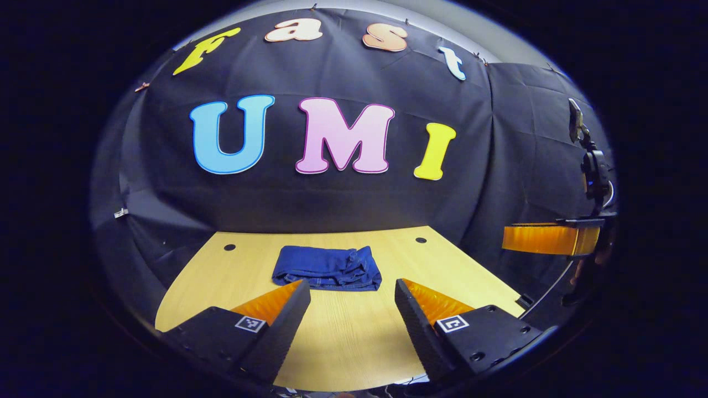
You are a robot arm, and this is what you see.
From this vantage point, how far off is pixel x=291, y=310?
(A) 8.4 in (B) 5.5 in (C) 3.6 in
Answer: C
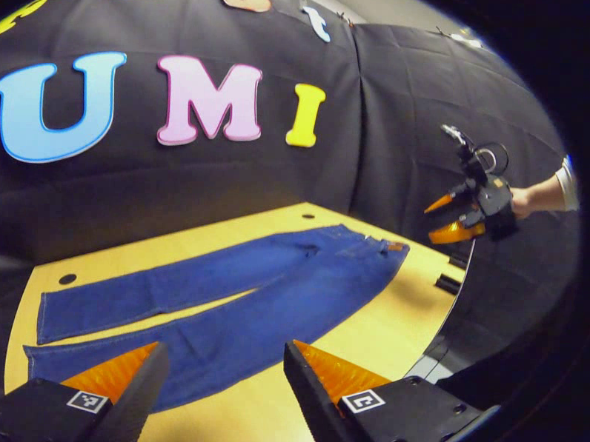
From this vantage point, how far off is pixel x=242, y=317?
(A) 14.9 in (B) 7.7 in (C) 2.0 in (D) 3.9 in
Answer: A
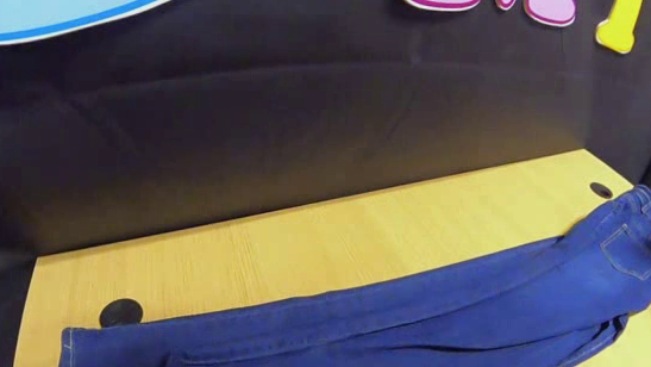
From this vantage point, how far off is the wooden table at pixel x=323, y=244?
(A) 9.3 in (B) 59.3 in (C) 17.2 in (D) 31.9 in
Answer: C
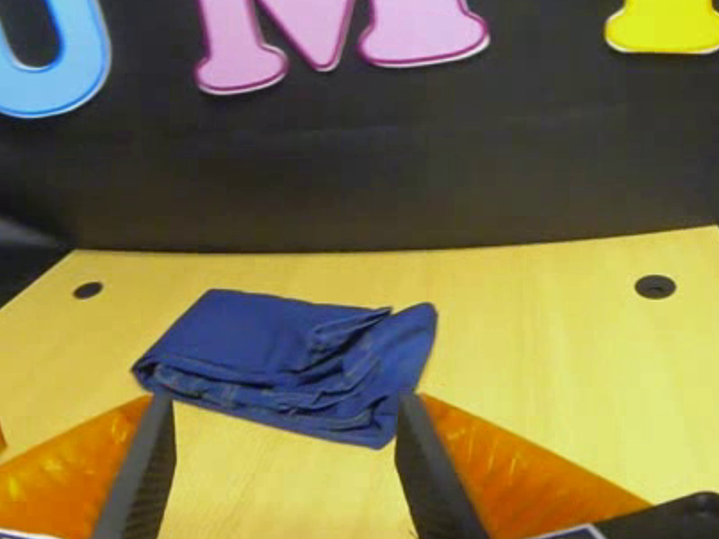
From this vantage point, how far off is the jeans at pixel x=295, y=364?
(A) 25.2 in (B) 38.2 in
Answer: A
